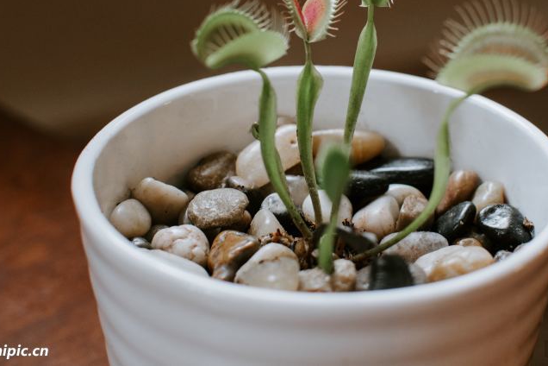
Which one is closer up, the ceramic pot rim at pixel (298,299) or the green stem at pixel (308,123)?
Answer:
ceramic pot rim
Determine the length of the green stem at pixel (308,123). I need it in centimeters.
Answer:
3.6
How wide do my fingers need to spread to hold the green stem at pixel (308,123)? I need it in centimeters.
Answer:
0.4
